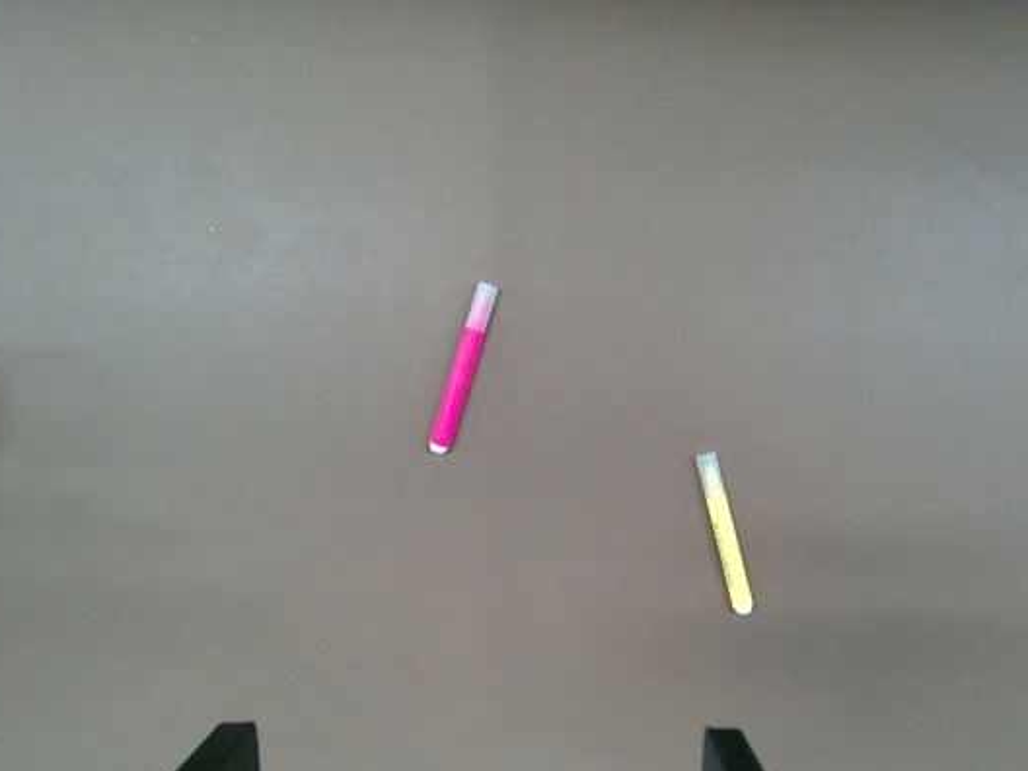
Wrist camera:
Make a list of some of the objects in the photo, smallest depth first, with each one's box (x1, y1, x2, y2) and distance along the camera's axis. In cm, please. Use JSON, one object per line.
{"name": "pink marker", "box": [428, 282, 498, 454], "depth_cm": 57.6}
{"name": "yellow marker", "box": [695, 452, 753, 615], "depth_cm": 59.6}

